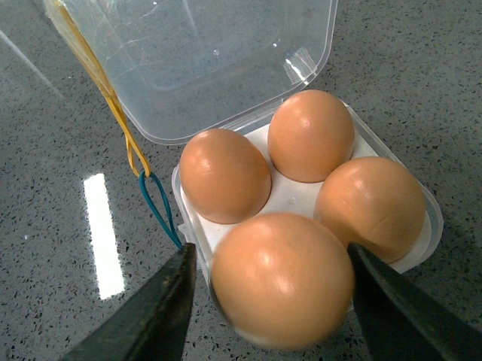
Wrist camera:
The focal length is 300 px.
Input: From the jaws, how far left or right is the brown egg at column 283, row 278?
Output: 0.3 cm to the right
